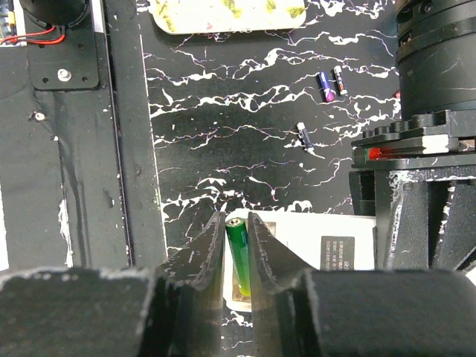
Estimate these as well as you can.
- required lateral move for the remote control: Right
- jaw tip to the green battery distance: 1.8 centimetres
